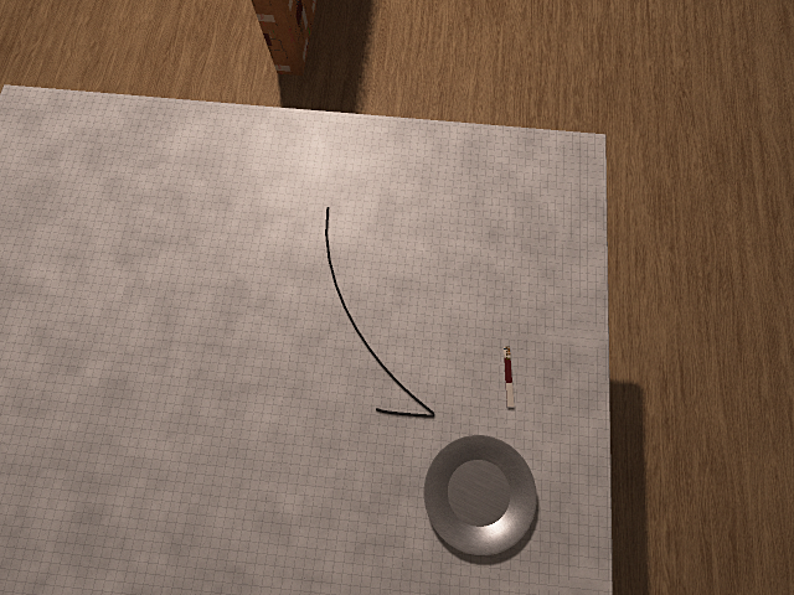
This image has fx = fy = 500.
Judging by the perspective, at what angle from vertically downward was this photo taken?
Roughly 17 deg.
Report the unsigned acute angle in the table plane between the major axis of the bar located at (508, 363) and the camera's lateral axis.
Roughly 90 deg.
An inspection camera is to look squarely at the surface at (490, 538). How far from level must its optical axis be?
Roughly 69 deg.
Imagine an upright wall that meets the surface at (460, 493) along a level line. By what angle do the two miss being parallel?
Roughly 90 deg.
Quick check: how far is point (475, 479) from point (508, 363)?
Roughly 18.8cm.
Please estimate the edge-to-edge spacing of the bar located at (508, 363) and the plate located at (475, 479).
Roughly 5.4cm.
